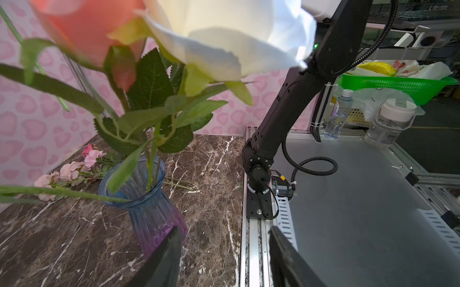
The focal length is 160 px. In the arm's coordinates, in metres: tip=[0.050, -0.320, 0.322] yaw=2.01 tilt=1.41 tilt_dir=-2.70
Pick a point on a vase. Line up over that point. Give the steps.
Vase: pixel (155, 215)
Where the gripper would land: below the picture
Error right in the picture ≈ -0.127 m
Error up in the picture ≈ 0.113 m
Picture right, in the arm's axes = (cos(yaw), sin(yaw)) = (cos(2.01), sin(2.01)) = (-0.425, 0.905)
Picture up, in the arm's axes = (-sin(yaw), cos(yaw)) = (-0.905, -0.425)
Move = error right × picture right + error up × picture up = -0.127 × (-0.425, 0.905) + 0.113 × (-0.905, -0.425) = (-0.048, -0.163) m
Goal = tip + move = (0.050, -0.320) + (-0.048, -0.163) = (0.002, -0.483) m
Distance to move = √((-0.048)² + (-0.163)²) = 0.170 m
Lined up before the move (within 0.02 m)? 0.170 ≥ 0.02, so no
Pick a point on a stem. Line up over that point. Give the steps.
Stem: pixel (186, 188)
Where the gripper would land: below the picture
Error right in the picture ≈ -0.133 m
Error up in the picture ≈ 0.287 m
Picture right, in the arm's axes = (cos(yaw), sin(yaw)) = (cos(2.01), sin(2.01)) = (-0.425, 0.905)
Picture up, in the arm's axes = (-sin(yaw), cos(yaw)) = (-0.905, -0.425)
Move = error right × picture right + error up × picture up = -0.133 × (-0.425, 0.905) + 0.287 × (-0.905, -0.425) = (-0.203, -0.242) m
Goal = tip + move = (0.050, -0.320) + (-0.203, -0.242) = (-0.153, -0.562) m
Distance to move = √((-0.203)² + (-0.242)²) = 0.316 m
Lined up before the move (within 0.02 m)? 0.316 ≥ 0.02, so no
